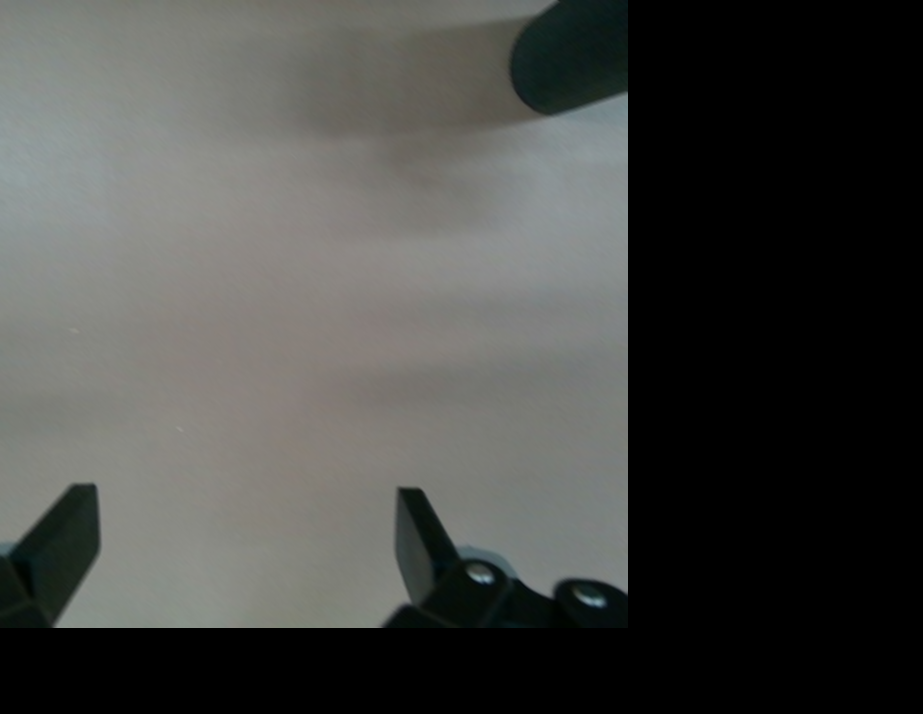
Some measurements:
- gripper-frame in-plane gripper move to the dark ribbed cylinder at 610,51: Right: 9.9 inches, up: 9.0 inches
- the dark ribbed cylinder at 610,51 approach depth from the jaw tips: 9.1 inches
